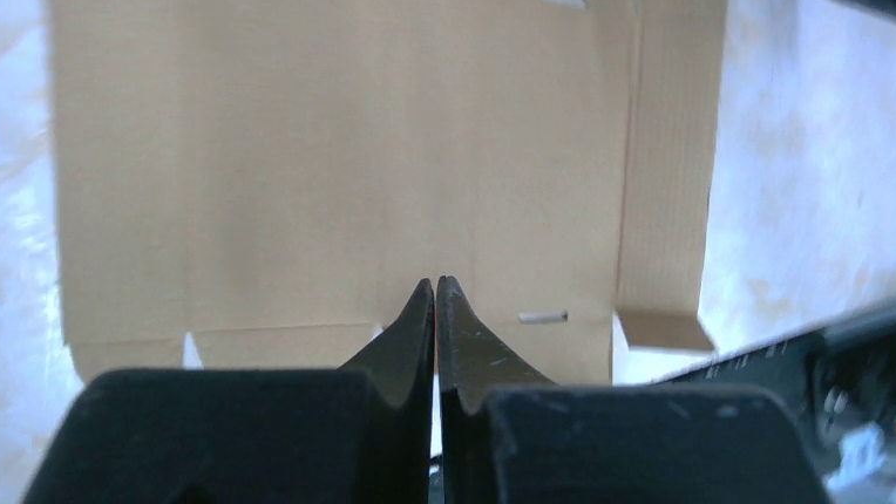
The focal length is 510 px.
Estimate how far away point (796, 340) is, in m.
0.357
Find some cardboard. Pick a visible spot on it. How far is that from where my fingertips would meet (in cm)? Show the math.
Where the fingertips would meet: pixel (438, 288), depth: about 14.9 cm
Cardboard: pixel (362, 117), depth: about 24.9 cm
Forward = object depth - fingertip depth = 24.9 - 14.9 = 10.0 cm
Right of the fingertips: about -3.7 cm
Down from the fingertips: about -7.1 cm
Total distance = sqrt(forward^2 + right^2 + down^2) = sqrt(10.0^2 + (-3.7)^2 + (-7.1)^2) = 12.8 cm
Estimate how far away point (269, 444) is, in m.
0.031
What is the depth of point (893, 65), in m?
0.352
